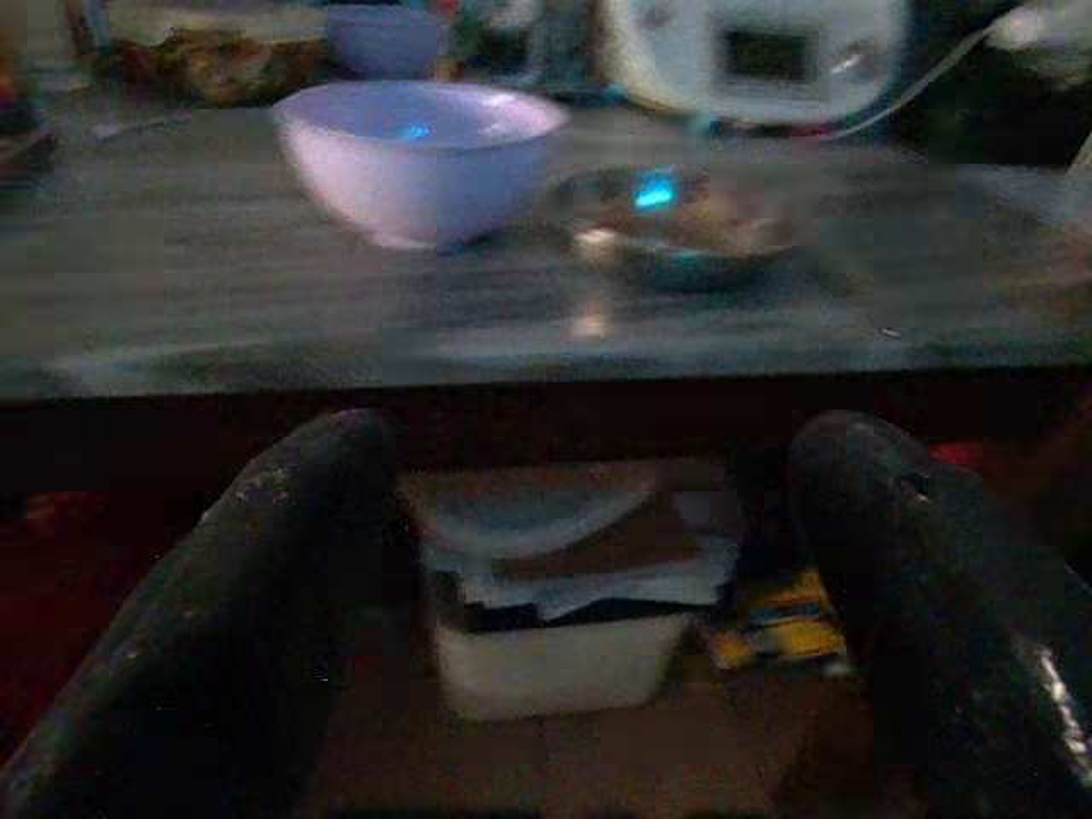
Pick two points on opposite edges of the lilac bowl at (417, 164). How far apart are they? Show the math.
Actual span ≈ 12.4 cm
Endpoints: (290, 159), (549, 171)
Span in the image = √((549 - 290)² + (171 - 159)²) = 259 px
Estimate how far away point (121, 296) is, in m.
0.295
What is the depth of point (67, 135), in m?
0.465
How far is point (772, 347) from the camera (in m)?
0.319
